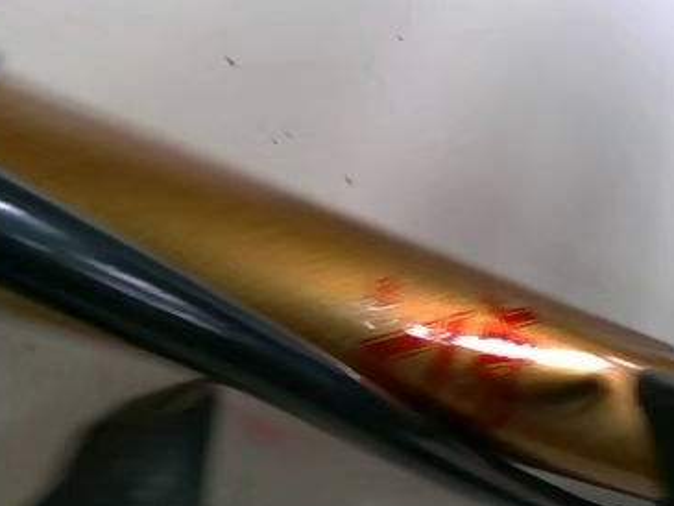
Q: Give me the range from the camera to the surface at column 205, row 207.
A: approx. 10.0 centimetres
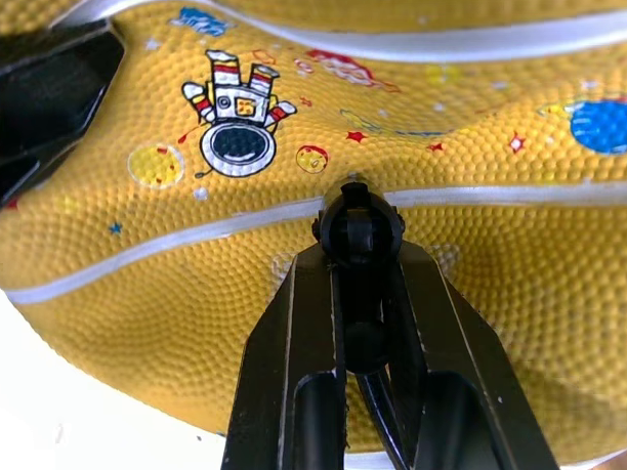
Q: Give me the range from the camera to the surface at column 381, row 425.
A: approx. 8.7 centimetres
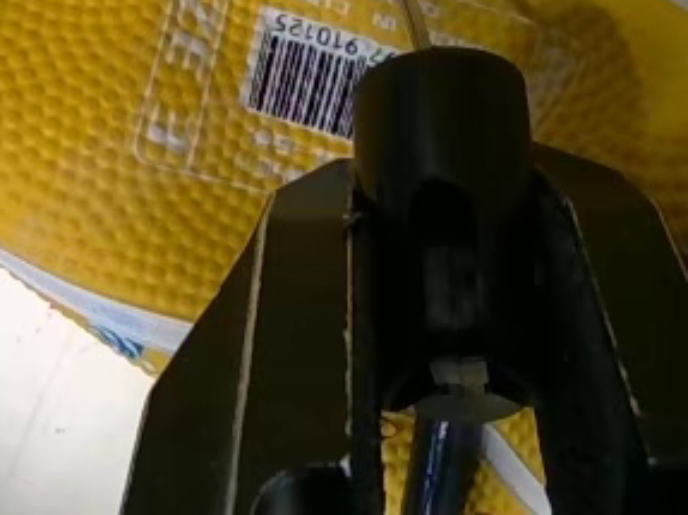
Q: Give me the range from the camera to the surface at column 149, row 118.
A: approx. 11.2 centimetres
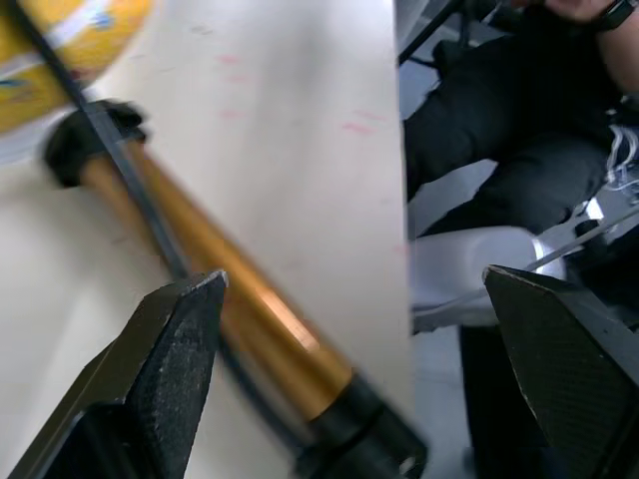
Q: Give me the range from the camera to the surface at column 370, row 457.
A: approx. 13.7 centimetres
